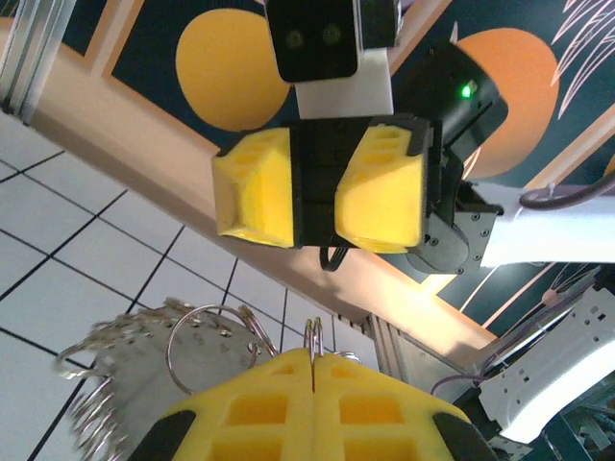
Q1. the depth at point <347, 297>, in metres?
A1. Looks like 0.772m.

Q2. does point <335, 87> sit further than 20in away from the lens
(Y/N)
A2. N

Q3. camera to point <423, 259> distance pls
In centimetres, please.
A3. About 28.2cm.

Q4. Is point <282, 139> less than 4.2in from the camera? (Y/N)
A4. N

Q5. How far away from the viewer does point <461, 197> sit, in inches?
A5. Looks like 12.0in.

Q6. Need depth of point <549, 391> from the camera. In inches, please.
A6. Roughly 16.3in.

